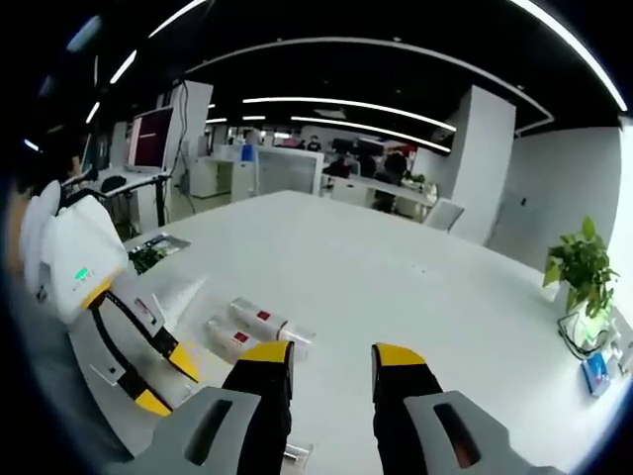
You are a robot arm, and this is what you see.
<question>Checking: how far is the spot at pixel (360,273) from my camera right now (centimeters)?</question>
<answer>I'd say 45.3 cm.</answer>
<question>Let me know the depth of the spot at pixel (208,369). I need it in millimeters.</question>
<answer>The spot at pixel (208,369) sits about 179 mm away.</answer>
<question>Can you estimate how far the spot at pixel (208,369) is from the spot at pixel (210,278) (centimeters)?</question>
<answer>Just about 18.6 cm.</answer>
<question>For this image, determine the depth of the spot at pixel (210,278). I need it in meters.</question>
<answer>It's 0.328 m away.</answer>
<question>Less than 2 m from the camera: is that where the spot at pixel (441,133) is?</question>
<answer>no</answer>
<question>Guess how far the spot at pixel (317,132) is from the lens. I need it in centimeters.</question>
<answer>455.0 cm or so.</answer>
